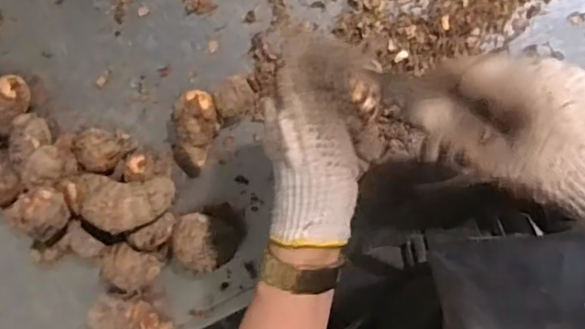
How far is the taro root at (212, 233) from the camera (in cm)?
56.6
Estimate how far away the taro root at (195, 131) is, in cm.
55.9
